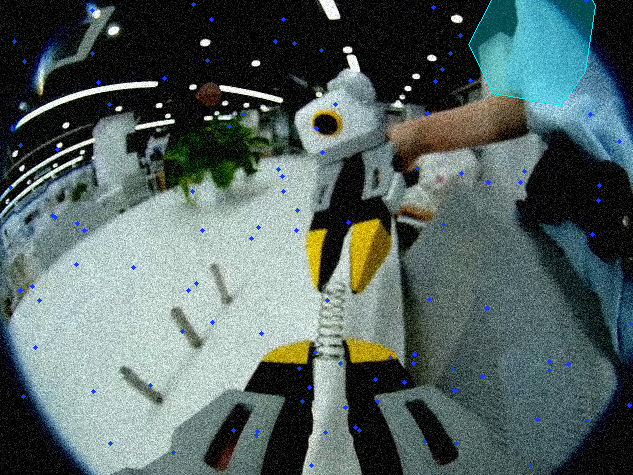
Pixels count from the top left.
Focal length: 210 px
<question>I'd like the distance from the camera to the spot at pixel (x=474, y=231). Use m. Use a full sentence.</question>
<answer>Relative to the camera, the spot at pixel (x=474, y=231) sits at a depth of 0.200 meters.</answer>
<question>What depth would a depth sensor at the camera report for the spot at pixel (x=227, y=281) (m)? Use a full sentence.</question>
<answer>The spot at pixel (x=227, y=281) lies at roughly 0.293 meters from the camera.</answer>
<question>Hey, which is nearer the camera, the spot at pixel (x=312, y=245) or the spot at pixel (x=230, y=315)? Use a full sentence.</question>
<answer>Of the spot at pixel (x=230, y=315) and the spot at pixel (x=312, y=245), the one nearer the lens is the spot at pixel (x=312, y=245).</answer>
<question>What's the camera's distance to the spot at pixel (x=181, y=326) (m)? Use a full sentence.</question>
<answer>The spot at pixel (x=181, y=326) is at a depth of 0.171 meters.</answer>
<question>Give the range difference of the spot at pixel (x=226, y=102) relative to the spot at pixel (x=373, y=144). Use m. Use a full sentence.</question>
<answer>The extra depth of the spot at pixel (x=226, y=102) over the spot at pixel (x=373, y=144) is 4.179 meters.</answer>
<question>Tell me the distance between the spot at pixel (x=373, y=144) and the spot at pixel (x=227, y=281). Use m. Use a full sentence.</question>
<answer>The distance from the spot at pixel (x=373, y=144) to the spot at pixel (x=227, y=281) is 0.269 meters.</answer>
